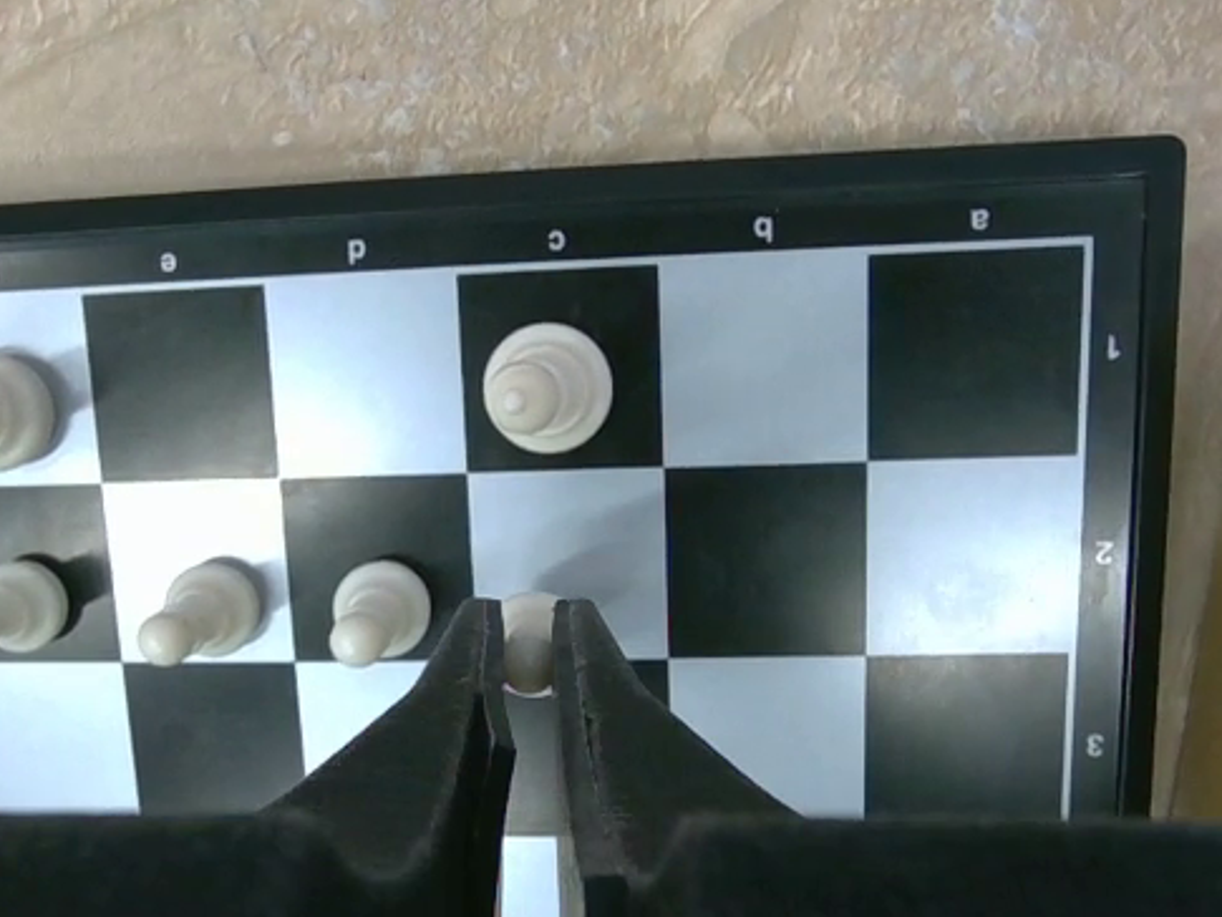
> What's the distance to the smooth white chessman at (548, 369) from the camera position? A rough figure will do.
17cm.
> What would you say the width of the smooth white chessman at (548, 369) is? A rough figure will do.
2cm.
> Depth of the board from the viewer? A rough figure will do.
17cm.
